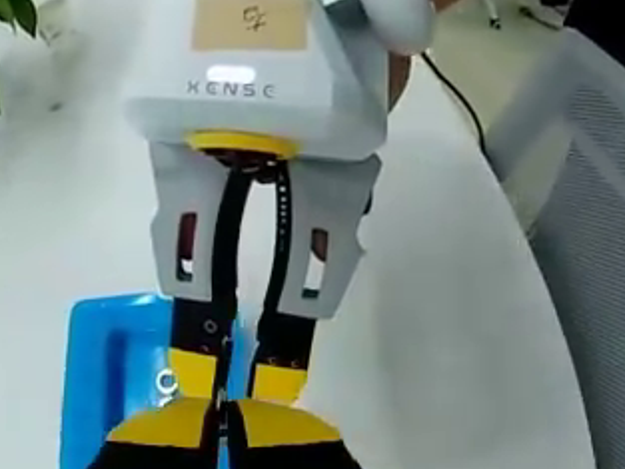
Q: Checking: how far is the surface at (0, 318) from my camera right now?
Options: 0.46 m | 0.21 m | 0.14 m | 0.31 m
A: 0.31 m
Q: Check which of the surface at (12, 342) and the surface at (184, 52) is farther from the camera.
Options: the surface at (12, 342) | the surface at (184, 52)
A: the surface at (12, 342)
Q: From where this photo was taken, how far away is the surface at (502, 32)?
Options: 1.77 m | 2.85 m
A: 1.77 m
